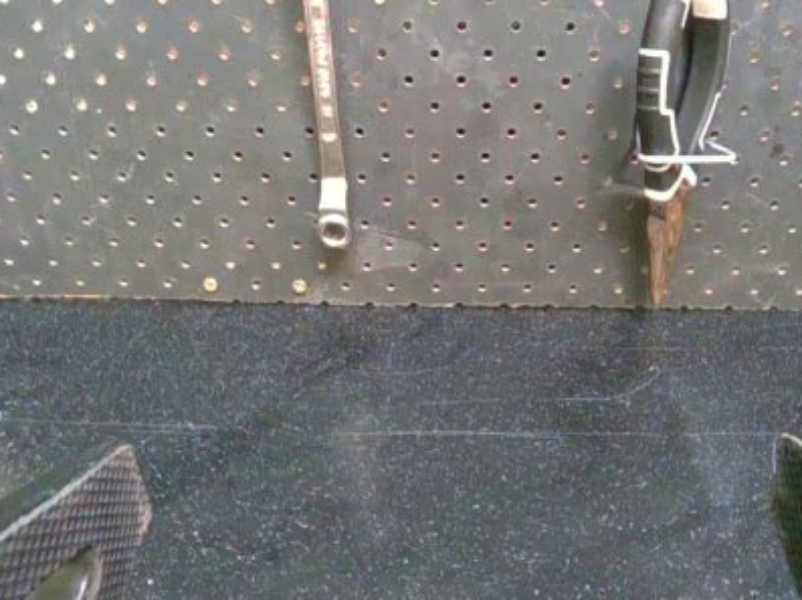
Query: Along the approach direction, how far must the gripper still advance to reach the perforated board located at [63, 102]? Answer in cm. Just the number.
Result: 24.8
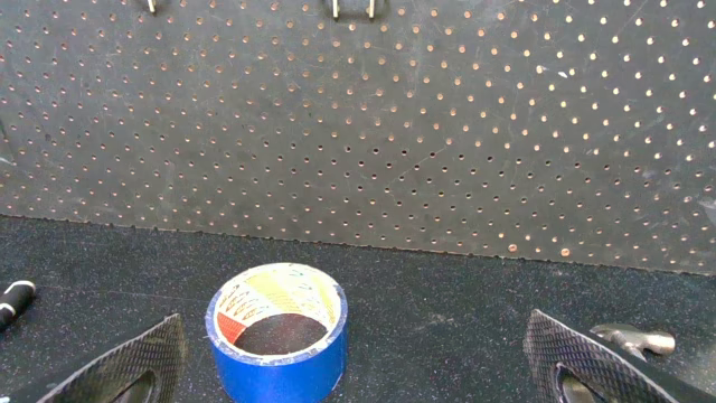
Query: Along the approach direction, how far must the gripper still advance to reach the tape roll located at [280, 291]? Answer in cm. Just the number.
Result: 13.9
